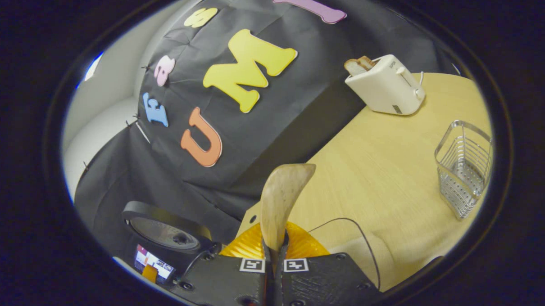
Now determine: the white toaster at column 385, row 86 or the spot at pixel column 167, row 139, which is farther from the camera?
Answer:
The spot at pixel column 167, row 139 is the more distant one.
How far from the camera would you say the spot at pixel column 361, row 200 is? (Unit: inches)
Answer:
I'd say 10.8 inches.
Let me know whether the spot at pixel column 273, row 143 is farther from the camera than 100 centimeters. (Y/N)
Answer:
N
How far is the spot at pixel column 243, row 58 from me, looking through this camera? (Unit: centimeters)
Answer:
Around 48.1 centimeters.
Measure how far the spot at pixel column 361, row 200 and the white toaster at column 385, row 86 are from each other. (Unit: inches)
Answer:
About 12.5 inches, straight-line.
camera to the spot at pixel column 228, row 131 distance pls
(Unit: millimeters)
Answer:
Estimated at 688 millimeters.
